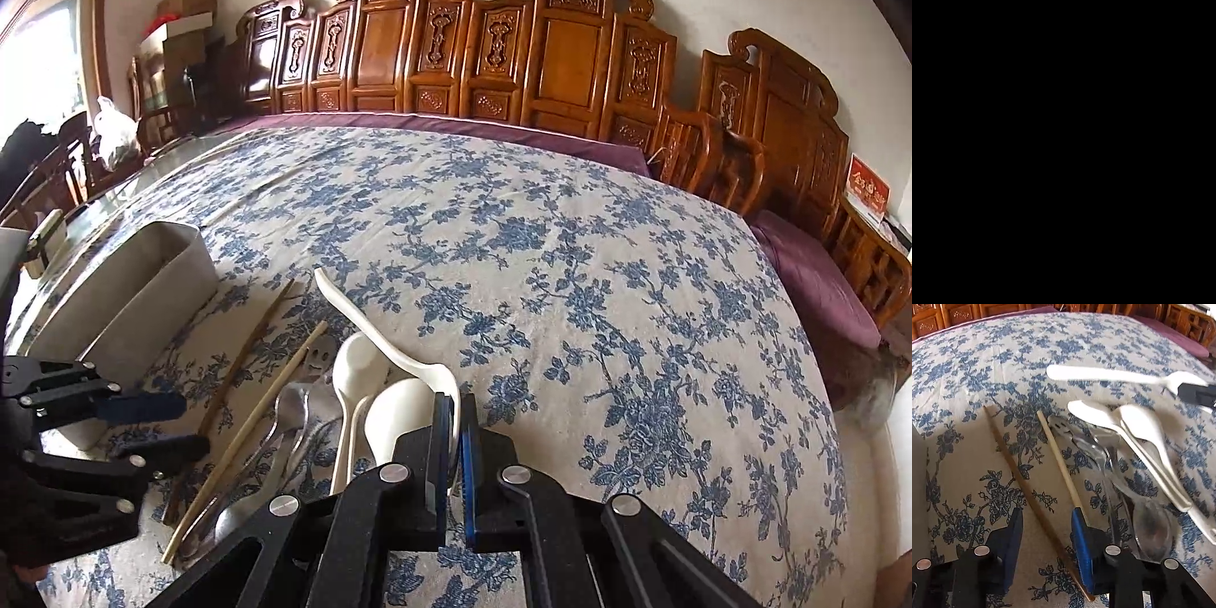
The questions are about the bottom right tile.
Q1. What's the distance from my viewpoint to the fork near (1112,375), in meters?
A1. 0.152 meters

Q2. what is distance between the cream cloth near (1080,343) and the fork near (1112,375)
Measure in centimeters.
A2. 22.9 centimeters

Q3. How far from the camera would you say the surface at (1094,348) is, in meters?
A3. 0.321 meters

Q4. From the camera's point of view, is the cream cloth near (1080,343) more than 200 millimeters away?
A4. yes

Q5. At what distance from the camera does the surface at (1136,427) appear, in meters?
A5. 0.171 meters

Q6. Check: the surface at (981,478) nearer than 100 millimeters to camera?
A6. no

